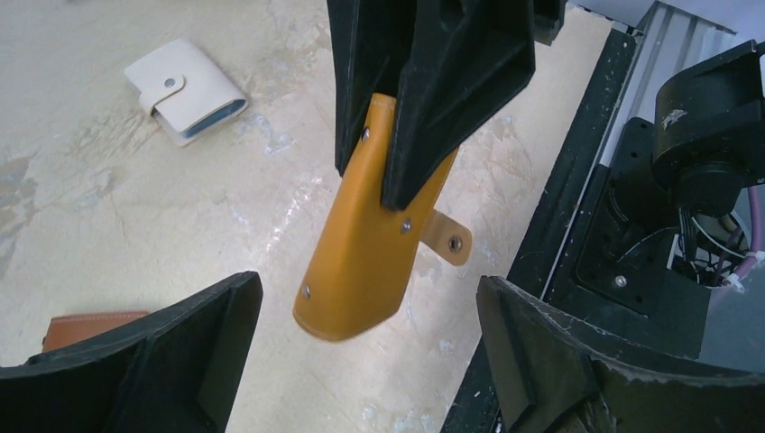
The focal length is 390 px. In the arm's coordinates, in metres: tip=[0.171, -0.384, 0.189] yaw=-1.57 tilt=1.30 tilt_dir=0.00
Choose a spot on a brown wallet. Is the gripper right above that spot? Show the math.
Brown wallet: pixel (70, 328)
Where the gripper would land: (369, 302)
Error right in the image ≈ -0.218 m
Error up in the image ≈ 0.006 m (as if seen from straight overhead; perspective puts the point's pixel below the landing spot)
Image right, in the arm's axes = (cos(yaw), sin(yaw)) = (cos(-1.57), sin(-1.57)) = (0.001, -1.000)
Image up, in the arm's axes = (-sin(yaw), cos(yaw)) = (1.000, 0.001)
Move = error right × image right + error up × image up = -0.218 × (0.001, -1.000) + 0.006 × (1.000, 0.001) = (0.006, 0.218) m
Target = tip + move = (0.171, -0.384) + (0.006, 0.218) = (0.177, -0.166) m
Distance to move = √(0.006² + 0.218²) = 0.218 m
Lined up (within 0.02 m)? 0.218 ≥ 0.02, so no
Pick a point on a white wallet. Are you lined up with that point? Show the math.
White wallet: pixel (192, 98)
Where the gripper would land: (369, 302)
Error right in the image ≈ -0.174 m
Error up in the image ≈ 0.217 m
Image right, in the arm's axes = (cos(yaw), sin(yaw)) = (cos(-1.57), sin(-1.57)) = (0.001, -1.000)
Image up, in the arm's axes = (-sin(yaw), cos(yaw)) = (1.000, 0.001)
Move = error right × image right + error up × image up = -0.174 × (0.001, -1.000) + 0.217 × (1.000, 0.001) = (0.217, 0.174) m
Target = tip + move = (0.171, -0.384) + (0.217, 0.174) = (0.388, -0.210) m
Distance to move = √(0.217² + 0.174²) = 0.278 m
Lined up (within 0.02 m)? 0.278 ≥ 0.02, so no
